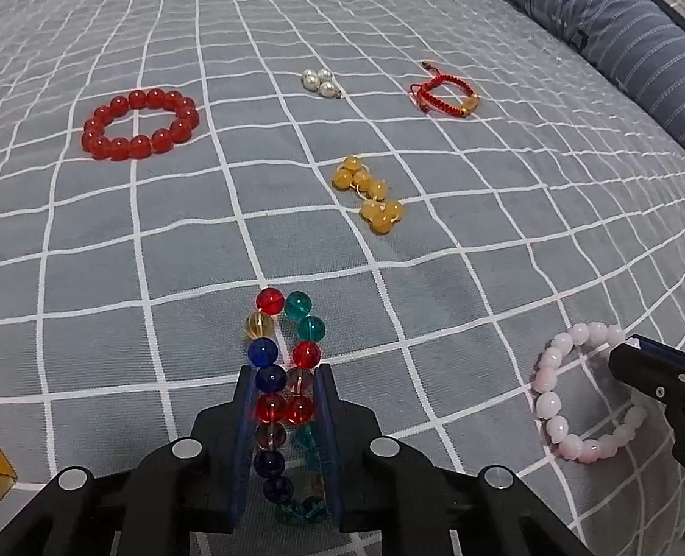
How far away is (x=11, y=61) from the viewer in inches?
10.17

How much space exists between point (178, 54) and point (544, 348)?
34.2cm

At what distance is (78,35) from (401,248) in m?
0.45

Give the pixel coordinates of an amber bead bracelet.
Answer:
[369, 193]

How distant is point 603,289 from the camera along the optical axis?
194 mm

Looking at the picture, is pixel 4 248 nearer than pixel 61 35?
Yes

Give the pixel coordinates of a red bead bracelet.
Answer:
[141,125]

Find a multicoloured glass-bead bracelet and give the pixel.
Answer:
(287,329)

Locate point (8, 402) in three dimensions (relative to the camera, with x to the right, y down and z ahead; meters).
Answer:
(-0.128, 0.049, 0.097)

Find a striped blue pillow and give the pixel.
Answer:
[622,31]

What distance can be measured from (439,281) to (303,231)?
0.07 m

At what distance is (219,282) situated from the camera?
0.15 meters

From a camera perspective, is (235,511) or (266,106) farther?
(266,106)

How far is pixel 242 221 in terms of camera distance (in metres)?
0.17

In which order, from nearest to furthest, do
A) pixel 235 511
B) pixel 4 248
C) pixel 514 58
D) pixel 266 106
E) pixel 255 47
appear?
pixel 235 511 → pixel 4 248 → pixel 266 106 → pixel 255 47 → pixel 514 58

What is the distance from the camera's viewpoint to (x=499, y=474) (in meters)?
0.07

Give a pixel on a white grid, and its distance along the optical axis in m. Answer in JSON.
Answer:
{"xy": [226, 13], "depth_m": 0.342}

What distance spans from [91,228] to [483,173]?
0.23 m

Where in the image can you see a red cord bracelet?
(445, 95)

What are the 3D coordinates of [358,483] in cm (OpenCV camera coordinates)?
(0.4, 4.0, 6.6)

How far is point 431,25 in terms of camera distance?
42.9 centimetres

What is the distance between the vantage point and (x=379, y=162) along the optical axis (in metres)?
0.21

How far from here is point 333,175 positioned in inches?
7.60
